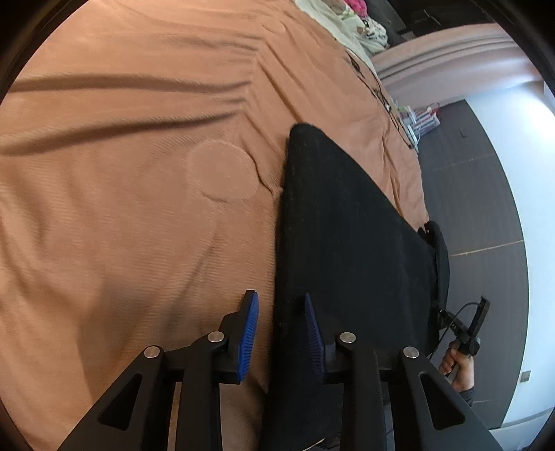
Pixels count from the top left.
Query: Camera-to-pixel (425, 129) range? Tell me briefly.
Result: From the viewpoint of this photo, pixel (425, 129) is 1.283 m away.
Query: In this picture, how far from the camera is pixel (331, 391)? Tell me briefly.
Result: The estimated depth of pixel (331, 391) from the camera is 0.133 m.
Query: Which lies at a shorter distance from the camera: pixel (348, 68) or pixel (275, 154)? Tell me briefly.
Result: Out of pixel (348, 68) and pixel (275, 154), closest to the camera is pixel (275, 154).
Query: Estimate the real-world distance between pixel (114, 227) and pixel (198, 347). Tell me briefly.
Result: The distance from pixel (114, 227) to pixel (198, 347) is 0.072 m.
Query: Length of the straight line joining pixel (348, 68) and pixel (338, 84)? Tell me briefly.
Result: Going straight from pixel (348, 68) to pixel (338, 84) covers 0.173 m.
